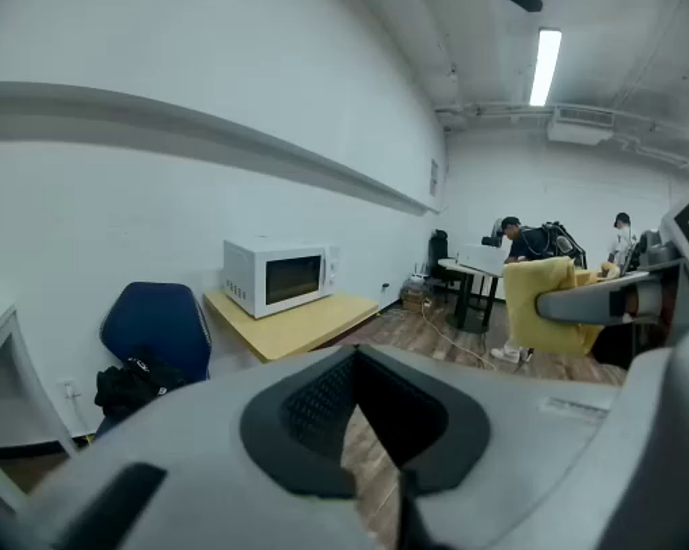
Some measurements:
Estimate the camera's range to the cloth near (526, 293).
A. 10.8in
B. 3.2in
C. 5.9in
C
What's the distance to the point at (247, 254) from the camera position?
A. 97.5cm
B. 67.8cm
B
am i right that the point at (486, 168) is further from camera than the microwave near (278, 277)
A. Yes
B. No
A
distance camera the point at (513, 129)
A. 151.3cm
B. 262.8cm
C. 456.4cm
B
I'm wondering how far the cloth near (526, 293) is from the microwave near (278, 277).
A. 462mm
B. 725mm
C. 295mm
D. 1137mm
B
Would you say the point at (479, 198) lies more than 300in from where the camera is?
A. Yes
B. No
B
